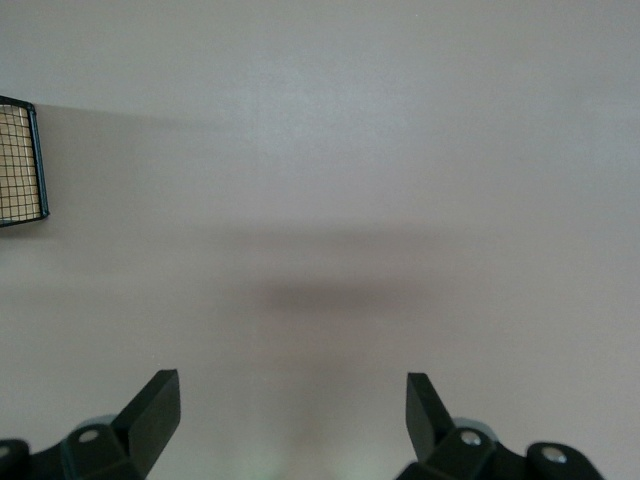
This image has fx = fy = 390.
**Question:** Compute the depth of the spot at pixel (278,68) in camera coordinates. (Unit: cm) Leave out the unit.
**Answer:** 51.7

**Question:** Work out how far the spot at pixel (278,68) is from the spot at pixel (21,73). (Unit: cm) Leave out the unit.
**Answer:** 34.4

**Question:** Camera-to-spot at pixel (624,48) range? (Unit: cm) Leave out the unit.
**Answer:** 51.6

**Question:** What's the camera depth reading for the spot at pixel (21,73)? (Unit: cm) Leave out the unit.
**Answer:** 51.4

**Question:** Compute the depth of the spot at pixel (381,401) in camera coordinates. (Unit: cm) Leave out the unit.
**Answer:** 61.8

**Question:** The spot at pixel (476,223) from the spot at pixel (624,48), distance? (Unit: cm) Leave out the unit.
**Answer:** 29.9

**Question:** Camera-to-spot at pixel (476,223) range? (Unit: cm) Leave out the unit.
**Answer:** 56.2

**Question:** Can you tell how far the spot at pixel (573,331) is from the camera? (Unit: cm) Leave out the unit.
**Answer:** 59.8

